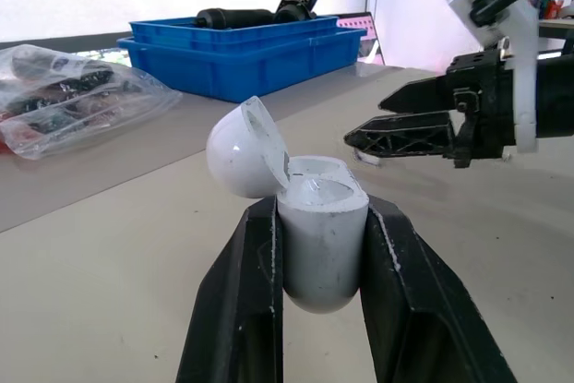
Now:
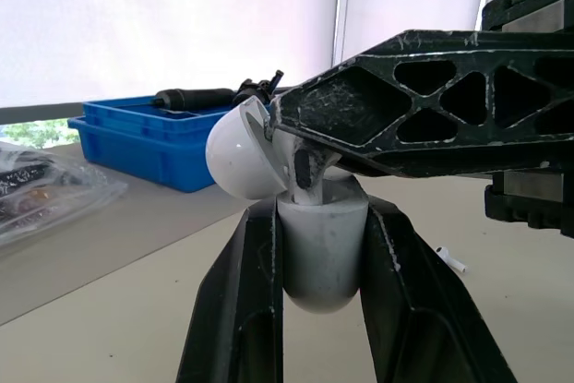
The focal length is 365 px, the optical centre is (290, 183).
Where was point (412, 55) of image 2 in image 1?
moved
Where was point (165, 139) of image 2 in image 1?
[214, 51]
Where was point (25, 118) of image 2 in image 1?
[73, 46]
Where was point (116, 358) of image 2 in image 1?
[199, 212]
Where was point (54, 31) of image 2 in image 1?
out of view
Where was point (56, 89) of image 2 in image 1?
[99, 17]
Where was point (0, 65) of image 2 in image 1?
out of view
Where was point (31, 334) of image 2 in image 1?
[125, 197]
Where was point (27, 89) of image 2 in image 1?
[72, 16]
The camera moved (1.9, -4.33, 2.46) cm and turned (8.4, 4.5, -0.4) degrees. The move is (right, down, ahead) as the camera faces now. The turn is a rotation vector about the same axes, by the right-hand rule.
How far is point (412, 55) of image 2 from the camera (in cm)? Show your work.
Match in image 1: it moved, so can't triangulate
Depth ≈ 6.2 cm
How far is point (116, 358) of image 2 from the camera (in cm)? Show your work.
Match in image 1: (199, 212)
Lens distortion: small
Corrected for the turn = (199, 212) rotated by (-8.4, -4.5, 0.4) degrees = (165, 267)
Parallax in y = 267 − 358 = -91 px
Pixels from centre = 267 − 183 = 84 px
Depth = (focal length × move down − pixels from centre × move ahead) / parallax = (365 × (-4.33) − 84 × 2.46) / (-91) = (-1580.45 − 206.64) / (-91) = -1787.09 / (-91) = 19.6 cm
